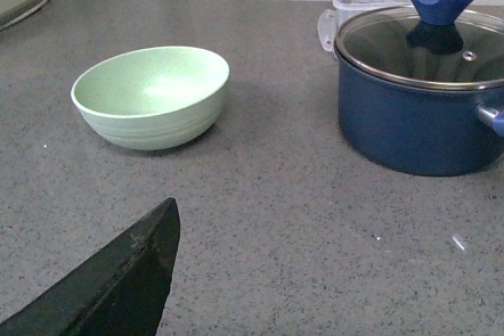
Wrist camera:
What left-right shift would put the TCP in line with the green bowl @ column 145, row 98?
(A) 183 mm right
(B) 183 mm left
B
How far ahead of the fingertips is the green bowl, measured along the gripper's pointing direction?
(A) 321 mm
(B) 490 mm
A
